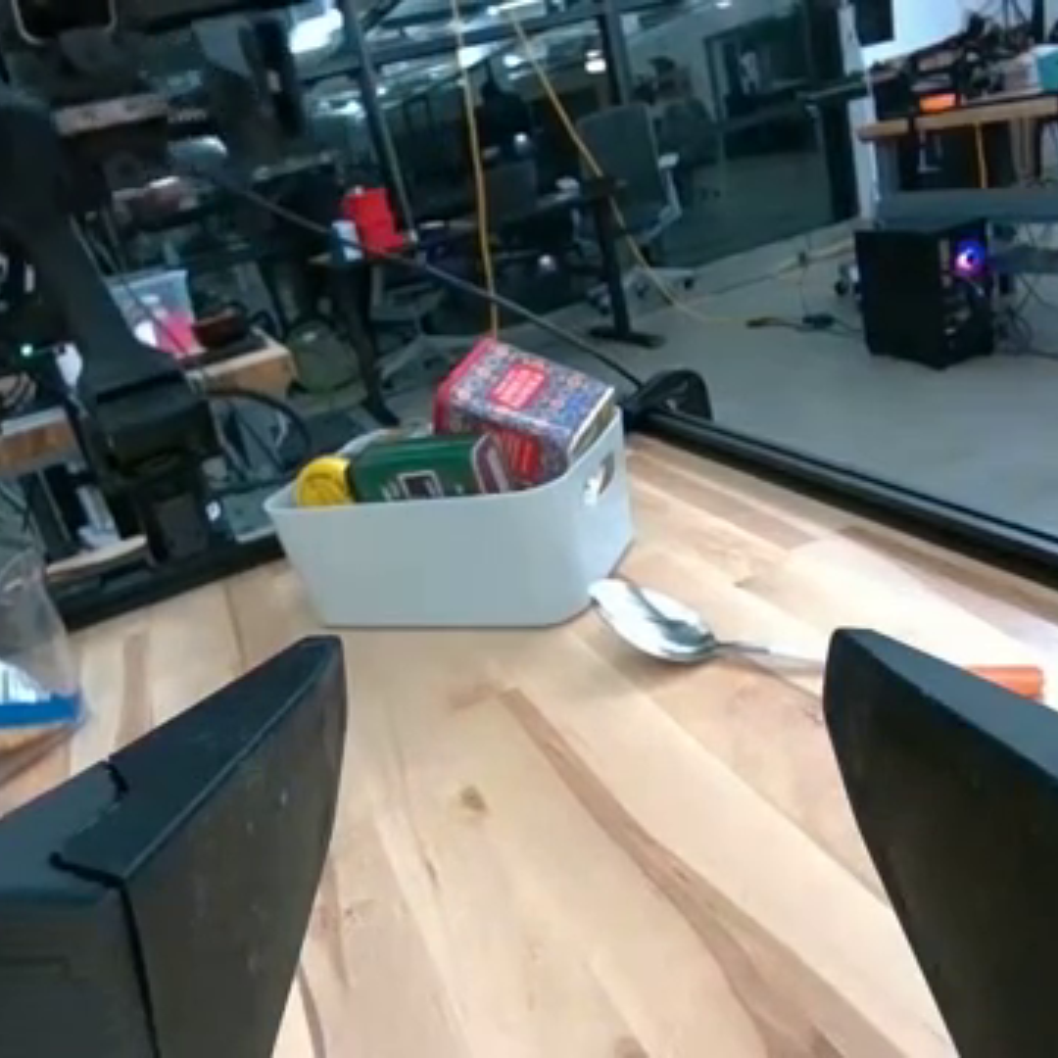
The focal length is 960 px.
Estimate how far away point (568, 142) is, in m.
4.654
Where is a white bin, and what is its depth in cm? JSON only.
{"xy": [477, 559], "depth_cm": 51.7}
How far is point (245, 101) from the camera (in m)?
0.419
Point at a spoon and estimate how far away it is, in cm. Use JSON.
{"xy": [653, 621], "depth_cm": 47.2}
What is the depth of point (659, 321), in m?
5.205
